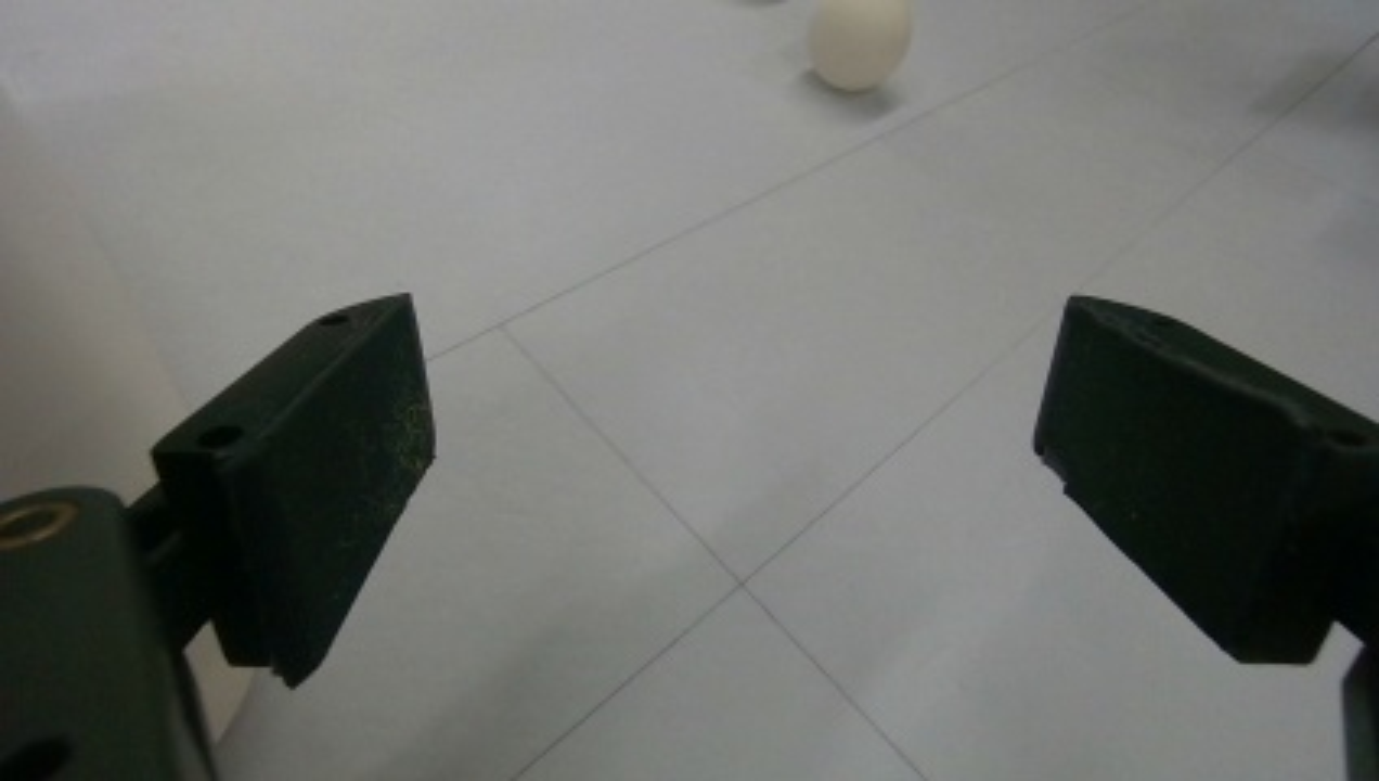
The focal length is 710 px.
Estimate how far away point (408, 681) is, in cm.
13.0
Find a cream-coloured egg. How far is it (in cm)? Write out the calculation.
Location: (843, 60)
Edges: (811, 45), (905, 45)
Span in pixels = 905 - 811 = 94 px
True span ≈ 3.5 cm
Distance from the camera = focal length × true span / span in pixels = 710 × 3.5 / 94 = 26.4 cm
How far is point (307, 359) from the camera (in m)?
0.076
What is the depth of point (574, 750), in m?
0.127
